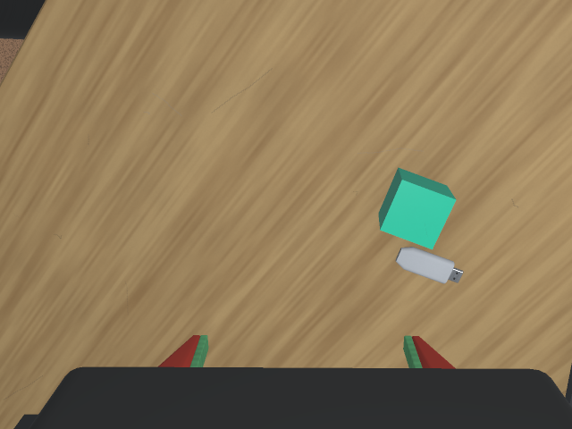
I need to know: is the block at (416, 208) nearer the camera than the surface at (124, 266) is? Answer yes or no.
Yes
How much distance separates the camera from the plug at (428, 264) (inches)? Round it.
About 11 inches
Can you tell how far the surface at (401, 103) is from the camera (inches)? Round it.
About 11 inches
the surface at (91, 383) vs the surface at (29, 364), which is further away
The surface at (29, 364)
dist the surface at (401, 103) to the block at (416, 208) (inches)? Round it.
About 2 inches
